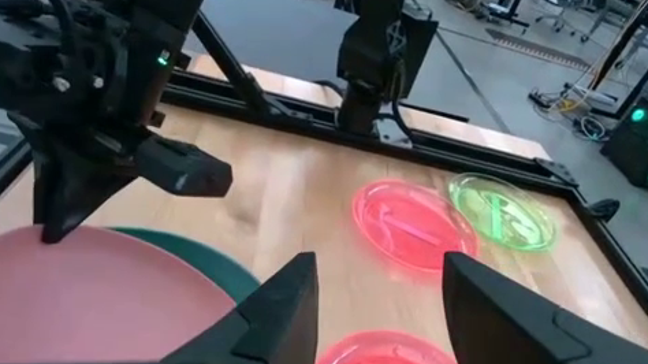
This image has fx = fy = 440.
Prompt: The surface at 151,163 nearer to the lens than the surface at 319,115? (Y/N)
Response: Y

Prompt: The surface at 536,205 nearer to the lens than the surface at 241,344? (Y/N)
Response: N

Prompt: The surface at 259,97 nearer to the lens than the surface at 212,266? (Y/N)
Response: N

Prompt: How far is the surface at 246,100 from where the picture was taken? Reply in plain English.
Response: That's 60.2 cm.

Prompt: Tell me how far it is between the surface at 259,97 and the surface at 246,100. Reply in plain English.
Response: Best guess: 1.8 cm.

